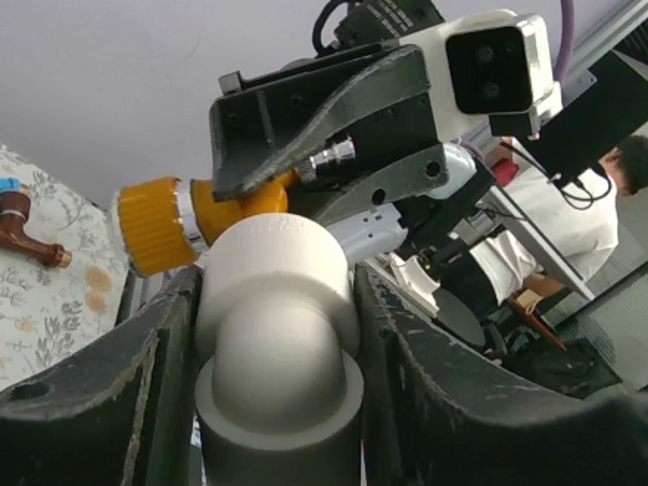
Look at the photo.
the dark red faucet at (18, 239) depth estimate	23.0 inches
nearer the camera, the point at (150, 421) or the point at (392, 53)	the point at (150, 421)
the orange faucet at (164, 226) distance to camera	8.8 inches
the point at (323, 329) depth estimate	4.5 inches
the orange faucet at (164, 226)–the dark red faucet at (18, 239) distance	17.5 inches
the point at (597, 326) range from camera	160.4 inches
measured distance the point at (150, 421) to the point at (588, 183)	44.4 inches
